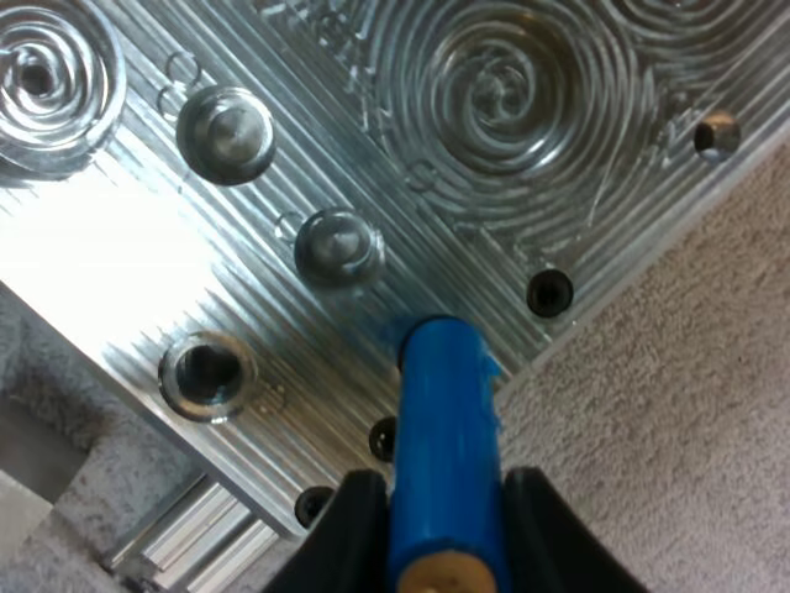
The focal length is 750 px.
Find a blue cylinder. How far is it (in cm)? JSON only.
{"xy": [446, 507], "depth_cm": 9.5}
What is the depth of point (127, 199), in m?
0.144
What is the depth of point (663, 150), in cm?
15.7
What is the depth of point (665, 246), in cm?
16.3
